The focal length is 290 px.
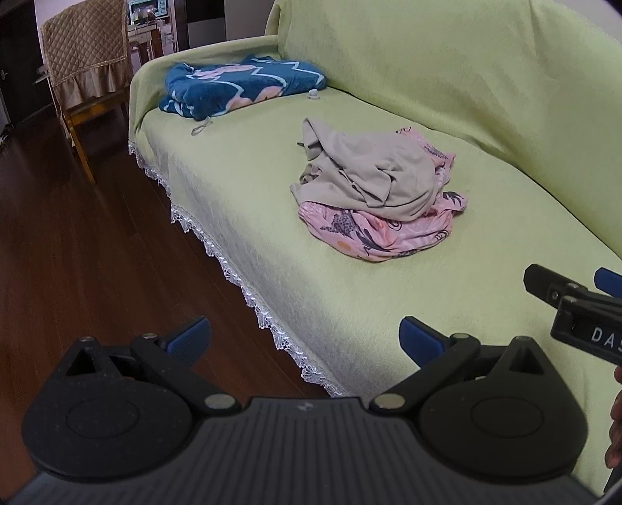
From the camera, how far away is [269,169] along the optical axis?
0.51 metres

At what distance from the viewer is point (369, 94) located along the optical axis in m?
0.75

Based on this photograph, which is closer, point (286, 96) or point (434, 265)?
point (434, 265)

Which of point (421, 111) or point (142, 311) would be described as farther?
point (142, 311)

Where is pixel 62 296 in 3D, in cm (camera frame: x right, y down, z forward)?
(-104.0, 20.6, 89.1)

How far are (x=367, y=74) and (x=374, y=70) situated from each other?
0.03 meters

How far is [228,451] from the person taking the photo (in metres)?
0.04

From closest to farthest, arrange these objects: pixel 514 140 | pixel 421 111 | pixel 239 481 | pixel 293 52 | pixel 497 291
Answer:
pixel 239 481 < pixel 497 291 < pixel 514 140 < pixel 421 111 < pixel 293 52

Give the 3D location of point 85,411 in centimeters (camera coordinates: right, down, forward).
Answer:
(-5.3, 3.9, 4.5)

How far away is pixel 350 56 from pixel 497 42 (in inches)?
17.42

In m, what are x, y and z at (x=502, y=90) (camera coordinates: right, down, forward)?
(0.456, -0.369, 0.484)

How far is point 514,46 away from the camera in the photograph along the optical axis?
399 mm

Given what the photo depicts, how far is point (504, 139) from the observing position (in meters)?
0.55

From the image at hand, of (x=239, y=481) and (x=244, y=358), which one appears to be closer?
(x=239, y=481)

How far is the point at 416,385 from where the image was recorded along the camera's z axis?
0.07 m

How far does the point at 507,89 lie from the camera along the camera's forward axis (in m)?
0.47

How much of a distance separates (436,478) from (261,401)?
0.04m

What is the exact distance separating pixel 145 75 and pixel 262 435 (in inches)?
39.00

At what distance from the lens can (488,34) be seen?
1.410 ft

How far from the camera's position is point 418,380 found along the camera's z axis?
0.07 m

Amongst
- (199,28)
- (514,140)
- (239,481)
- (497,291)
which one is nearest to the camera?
(239,481)

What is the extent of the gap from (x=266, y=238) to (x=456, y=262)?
27.8 cm

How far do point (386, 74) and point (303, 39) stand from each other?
360mm
